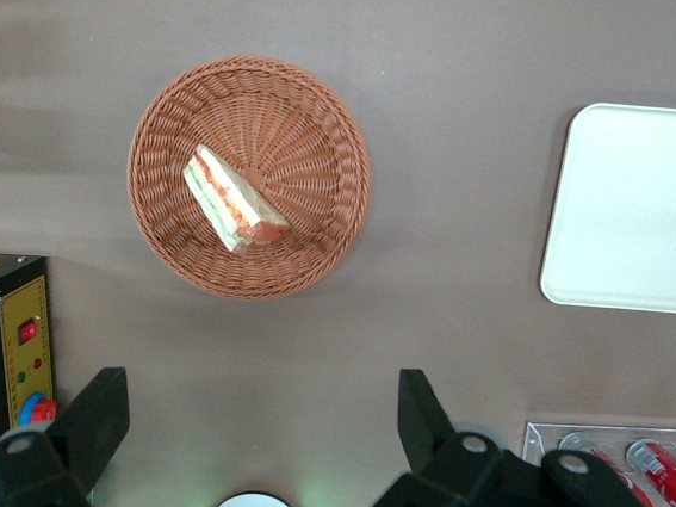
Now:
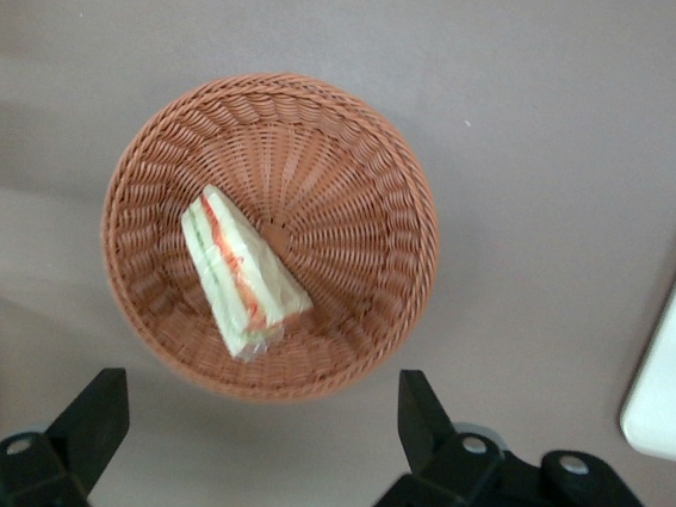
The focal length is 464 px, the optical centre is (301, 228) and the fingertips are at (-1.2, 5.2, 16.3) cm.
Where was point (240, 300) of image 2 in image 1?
[230, 215]
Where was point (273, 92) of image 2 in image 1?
[234, 69]
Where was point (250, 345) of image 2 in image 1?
[241, 243]
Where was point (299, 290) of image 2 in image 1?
[276, 212]
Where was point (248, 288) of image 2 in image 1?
[235, 205]
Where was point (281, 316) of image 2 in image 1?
[259, 219]
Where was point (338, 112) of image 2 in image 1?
[281, 76]
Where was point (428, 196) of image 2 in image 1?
[356, 127]
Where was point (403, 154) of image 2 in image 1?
[332, 99]
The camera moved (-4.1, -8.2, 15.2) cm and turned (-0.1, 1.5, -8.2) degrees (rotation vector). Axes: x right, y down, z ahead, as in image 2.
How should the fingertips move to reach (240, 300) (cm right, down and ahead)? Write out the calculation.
Same point in image 1: (230, 215)
Lens distortion: small
Corrected for the turn = (230, 215) rotated by (0.1, -1.5, 8.2) degrees = (220, 203)
Shift in y = 203 - 300 = -97 px
Pixels from centre = 203 - 228 = -25 px
Depth = (focal length × move down - pixels from centre × move ahead) / shift = (464 × (-8.2) - (-25) × 15.2) / (-97) = (-3804.8 - (-380)) / (-97) = -3424.8 / (-97) = 35.3 cm
Right of the camera = (x - centre x) × depth / focal length = (240 - 301) × 35.3 / 464 = -4.6 cm
Down from the camera = (y - centre y) × depth / focal length = (300 - 228) × 35.3 / 464 = 5.5 cm
Offset = (right, down, depth) - fingertips = (-4.6, 5.5, 35.3) - (-1.2, 5.2, 16.3) = (-3.4, 0.3, 19.0) cm
Between the fingers? no
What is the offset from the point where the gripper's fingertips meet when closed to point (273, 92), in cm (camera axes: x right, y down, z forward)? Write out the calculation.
Same point in image 1: (234, 69)
Lens distortion: small
Corrected for the turn = (234, 69) rotated by (0.1, -1.5, 8.2) degrees = (245, 59)
Shift in y = 59 - 92 = -33 px
Pixels from centre = 59 - 228 = -169 px
Depth = (focal length × move down - pixels from centre × move ahead) / shift = (464 × (-8.2) - (-169) × 15.2) / (-33) = (-3804.8 - (-2568.8)) / (-33) = -1236 / (-33) = 37.5 cm
Right of the camera = (x - centre x) × depth / focal length = (273 - 301) × 37.5 / 464 = -2.3 cm
Down from the camera = (y - centre y) × depth / focal length = (92 - 228) × 37.5 / 464 = -11.0 cm
Offset = (right, down, depth) - fingertips = (-2.3, -11.0, 37.5) - (-1.2, 5.2, 16.3) = (-1.1, -16.2, 21.2) cm
Between the fingers? no
